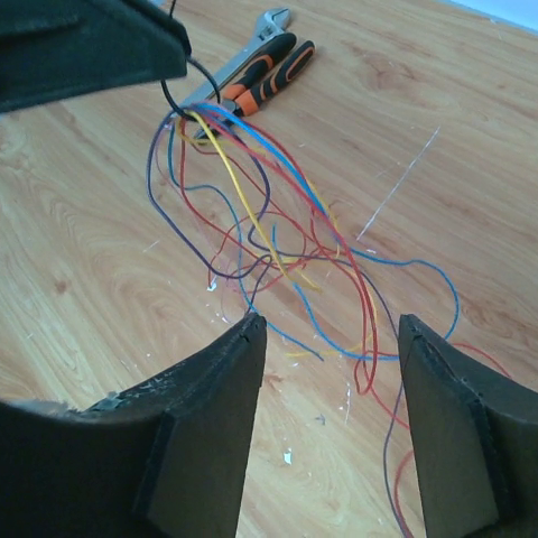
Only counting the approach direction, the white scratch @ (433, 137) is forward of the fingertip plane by 13 inches.
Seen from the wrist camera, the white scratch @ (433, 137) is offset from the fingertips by 4 inches to the right.
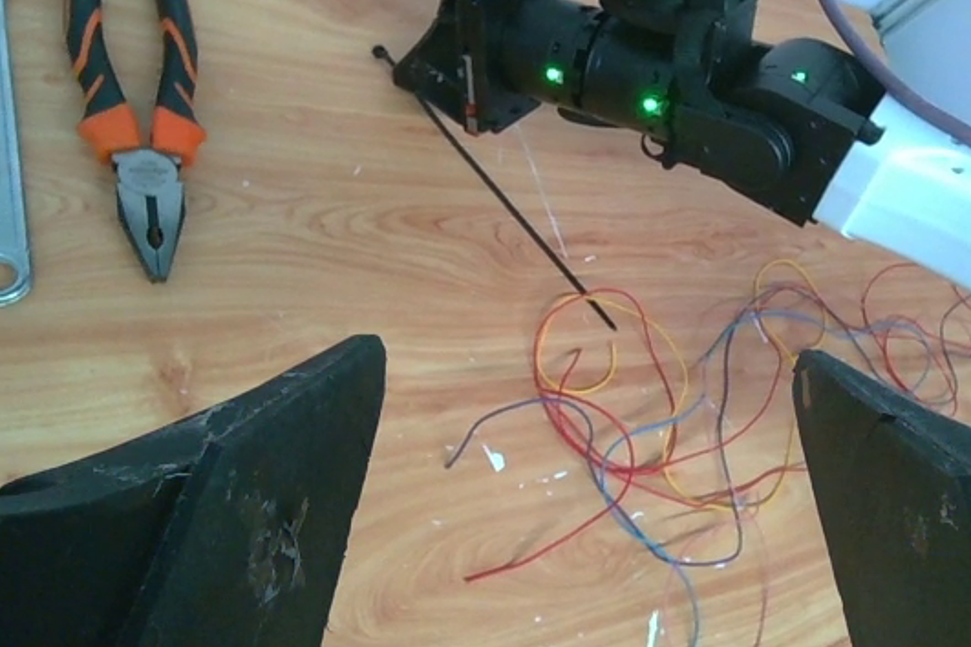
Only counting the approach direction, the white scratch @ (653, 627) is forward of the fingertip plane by 1 inch.
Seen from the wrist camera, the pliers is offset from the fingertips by 9 inches to the left.
